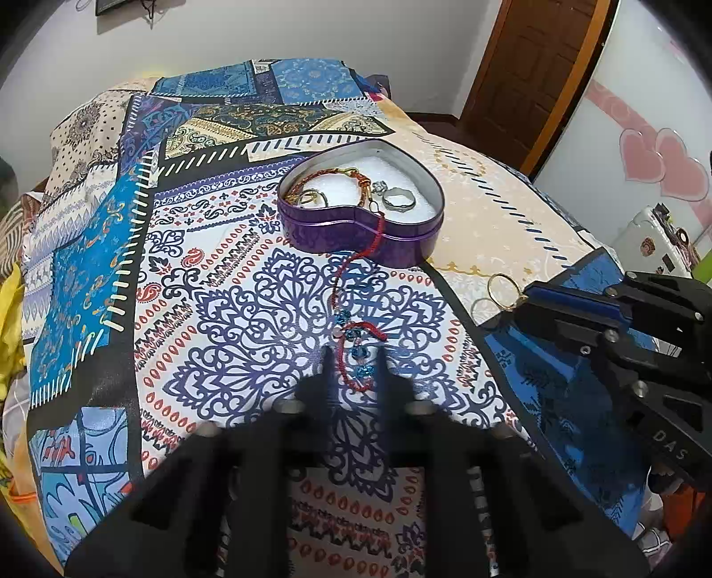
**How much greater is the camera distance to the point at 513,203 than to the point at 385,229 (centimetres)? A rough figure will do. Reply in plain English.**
6 centimetres, approximately.

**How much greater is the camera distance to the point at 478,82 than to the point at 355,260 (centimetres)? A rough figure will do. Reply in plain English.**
127 centimetres, approximately.

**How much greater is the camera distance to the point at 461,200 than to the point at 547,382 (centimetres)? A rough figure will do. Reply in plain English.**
8 centimetres, approximately.

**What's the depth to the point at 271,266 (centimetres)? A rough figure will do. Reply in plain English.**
It's roughly 16 centimetres from the lens.

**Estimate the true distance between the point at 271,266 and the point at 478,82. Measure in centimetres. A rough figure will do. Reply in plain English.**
I'd say 217 centimetres.

